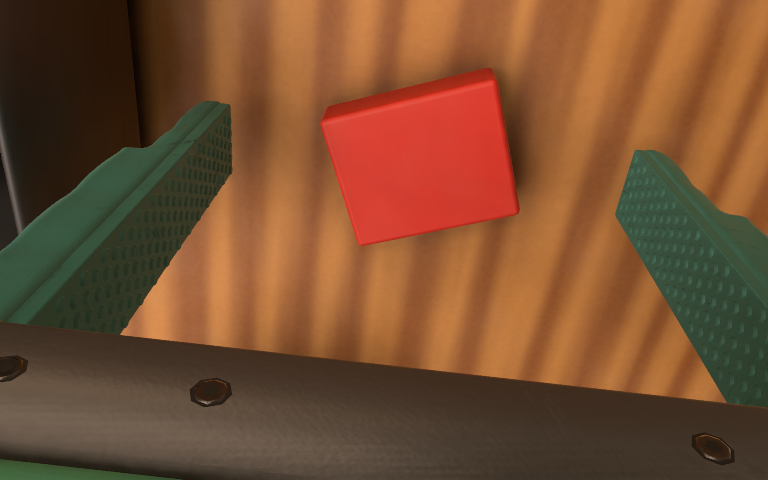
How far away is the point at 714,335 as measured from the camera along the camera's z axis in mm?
141

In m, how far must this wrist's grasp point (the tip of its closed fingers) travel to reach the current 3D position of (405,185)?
0.016

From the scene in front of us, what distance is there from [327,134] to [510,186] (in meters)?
0.065

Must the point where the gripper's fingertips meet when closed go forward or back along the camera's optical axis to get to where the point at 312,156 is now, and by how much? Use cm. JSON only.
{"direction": "forward", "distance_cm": 2.8}

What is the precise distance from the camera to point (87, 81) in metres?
0.186

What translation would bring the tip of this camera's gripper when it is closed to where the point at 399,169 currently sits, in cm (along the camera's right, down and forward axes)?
(-0.9, 0.2, 1.0)

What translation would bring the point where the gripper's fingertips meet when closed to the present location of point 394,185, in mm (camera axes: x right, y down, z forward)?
(-11, 7, 13)

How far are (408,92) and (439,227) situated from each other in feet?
0.160

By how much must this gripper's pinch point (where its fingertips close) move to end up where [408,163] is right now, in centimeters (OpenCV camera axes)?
(-0.6, 0.0, 0.8)

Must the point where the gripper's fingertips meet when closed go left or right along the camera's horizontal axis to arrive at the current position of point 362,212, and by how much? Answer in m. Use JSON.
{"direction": "left", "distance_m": 0.022}

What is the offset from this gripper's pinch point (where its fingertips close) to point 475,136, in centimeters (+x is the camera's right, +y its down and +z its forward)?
(1.6, -0.8, 0.3)

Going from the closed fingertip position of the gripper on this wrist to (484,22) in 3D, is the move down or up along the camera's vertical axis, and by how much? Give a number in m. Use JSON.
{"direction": "up", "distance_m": 0.046}

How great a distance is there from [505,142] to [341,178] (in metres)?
0.057

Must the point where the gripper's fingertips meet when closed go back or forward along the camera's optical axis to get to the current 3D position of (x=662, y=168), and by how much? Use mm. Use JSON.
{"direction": "back", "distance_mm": 20}

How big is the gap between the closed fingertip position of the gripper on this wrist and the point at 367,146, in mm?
22

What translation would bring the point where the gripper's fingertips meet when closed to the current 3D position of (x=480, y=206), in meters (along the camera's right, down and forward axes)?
(0.020, 0.014, 0.015)

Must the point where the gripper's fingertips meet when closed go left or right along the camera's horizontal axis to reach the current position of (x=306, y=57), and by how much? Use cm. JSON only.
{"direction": "left", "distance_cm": 4.1}

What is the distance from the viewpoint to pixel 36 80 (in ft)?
0.525

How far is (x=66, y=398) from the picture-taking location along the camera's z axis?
0.229 ft

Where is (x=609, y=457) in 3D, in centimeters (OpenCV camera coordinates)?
(2.5, 2.4, 7.0)
